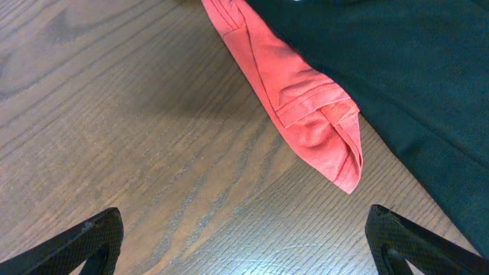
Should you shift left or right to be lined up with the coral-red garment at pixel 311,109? right
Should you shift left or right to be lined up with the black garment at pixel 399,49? right
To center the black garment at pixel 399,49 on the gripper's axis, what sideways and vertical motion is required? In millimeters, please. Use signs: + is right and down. 144, -50
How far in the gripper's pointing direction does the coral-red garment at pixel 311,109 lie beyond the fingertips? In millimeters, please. 132
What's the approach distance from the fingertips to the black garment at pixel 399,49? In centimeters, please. 17
